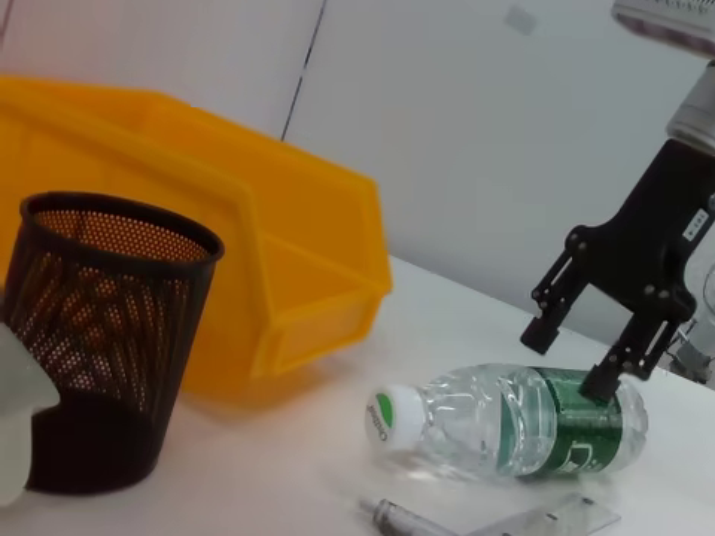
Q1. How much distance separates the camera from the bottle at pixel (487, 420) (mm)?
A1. The range from the camera to the bottle at pixel (487, 420) is 480 mm.

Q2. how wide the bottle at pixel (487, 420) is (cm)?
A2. A grasp on the bottle at pixel (487, 420) requires a jaw opening of about 5.8 cm.

